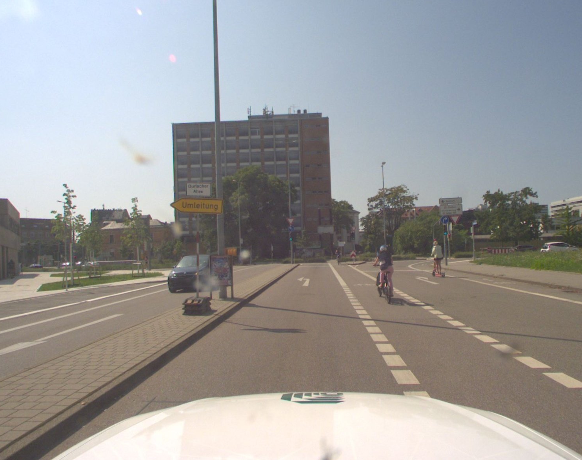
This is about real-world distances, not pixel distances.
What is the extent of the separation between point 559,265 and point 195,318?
18.9m

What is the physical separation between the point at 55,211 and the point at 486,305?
23.0 metres

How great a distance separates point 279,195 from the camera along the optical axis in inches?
3080

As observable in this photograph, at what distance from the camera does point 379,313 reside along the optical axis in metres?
8.99

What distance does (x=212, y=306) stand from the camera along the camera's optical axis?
9.54m

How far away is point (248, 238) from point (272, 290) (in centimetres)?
6157

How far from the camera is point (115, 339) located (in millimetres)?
6181

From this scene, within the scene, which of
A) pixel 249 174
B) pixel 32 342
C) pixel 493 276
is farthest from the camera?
pixel 249 174

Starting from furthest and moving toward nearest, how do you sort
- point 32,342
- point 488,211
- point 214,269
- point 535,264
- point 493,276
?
point 488,211
point 535,264
point 493,276
point 214,269
point 32,342

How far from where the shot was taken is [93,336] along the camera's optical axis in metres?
7.21

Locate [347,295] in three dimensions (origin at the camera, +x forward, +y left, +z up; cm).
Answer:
(1250, -192, -215)

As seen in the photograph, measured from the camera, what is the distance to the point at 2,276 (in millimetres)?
34775

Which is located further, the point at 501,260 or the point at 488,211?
the point at 488,211

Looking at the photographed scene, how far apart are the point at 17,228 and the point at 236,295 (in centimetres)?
4845

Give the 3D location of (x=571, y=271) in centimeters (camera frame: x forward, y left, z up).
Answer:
(1714, -1318, -193)

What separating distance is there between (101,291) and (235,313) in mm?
10893

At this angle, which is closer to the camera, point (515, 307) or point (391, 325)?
point (391, 325)

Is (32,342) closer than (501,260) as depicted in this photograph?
Yes

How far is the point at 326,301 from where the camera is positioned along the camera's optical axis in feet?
36.4

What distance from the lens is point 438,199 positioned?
95.6 ft

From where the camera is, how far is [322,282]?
17.7m

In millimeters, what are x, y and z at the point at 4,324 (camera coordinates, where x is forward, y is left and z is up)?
(9396, 6876, -2269)

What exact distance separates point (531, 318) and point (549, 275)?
35.9 feet
